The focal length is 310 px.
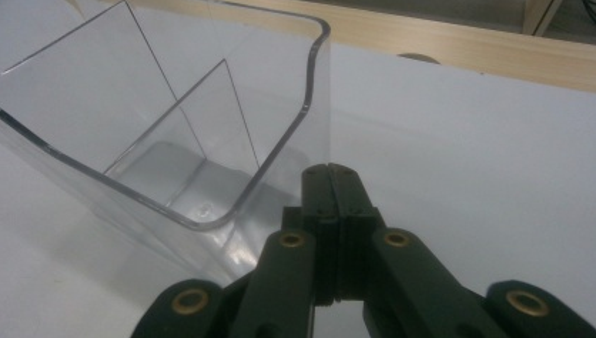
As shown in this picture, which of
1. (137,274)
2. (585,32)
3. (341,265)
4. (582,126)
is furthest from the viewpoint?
(585,32)

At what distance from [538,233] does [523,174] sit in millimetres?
35

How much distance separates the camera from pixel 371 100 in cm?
21.2

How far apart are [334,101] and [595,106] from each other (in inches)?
6.31

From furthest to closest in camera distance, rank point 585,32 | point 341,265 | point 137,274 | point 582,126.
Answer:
point 585,32
point 582,126
point 137,274
point 341,265

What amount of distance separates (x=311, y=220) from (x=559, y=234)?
0.454ft

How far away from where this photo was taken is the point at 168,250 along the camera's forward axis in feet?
0.48

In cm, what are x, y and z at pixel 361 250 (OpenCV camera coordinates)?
(1.6, 2.0, 7.8)

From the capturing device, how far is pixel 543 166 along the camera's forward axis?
0.17 metres

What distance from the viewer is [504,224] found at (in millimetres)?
150

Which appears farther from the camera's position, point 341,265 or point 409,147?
point 409,147

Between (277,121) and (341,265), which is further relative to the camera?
(277,121)

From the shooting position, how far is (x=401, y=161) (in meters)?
0.18

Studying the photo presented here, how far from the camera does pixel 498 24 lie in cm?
141.7

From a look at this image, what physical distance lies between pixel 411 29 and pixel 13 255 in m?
0.35

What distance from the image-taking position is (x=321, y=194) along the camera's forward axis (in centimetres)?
8.9

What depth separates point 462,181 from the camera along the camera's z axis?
16.7cm

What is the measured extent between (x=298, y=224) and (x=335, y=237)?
0.01 metres

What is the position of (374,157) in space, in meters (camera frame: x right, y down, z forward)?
(0.045, -0.007, 0.182)

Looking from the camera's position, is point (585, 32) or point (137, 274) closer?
point (137, 274)

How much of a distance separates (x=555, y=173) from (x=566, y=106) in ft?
0.19

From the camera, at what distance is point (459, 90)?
0.21 m

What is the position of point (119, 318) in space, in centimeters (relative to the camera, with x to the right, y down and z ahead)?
(-8.2, 6.9, 14.1)
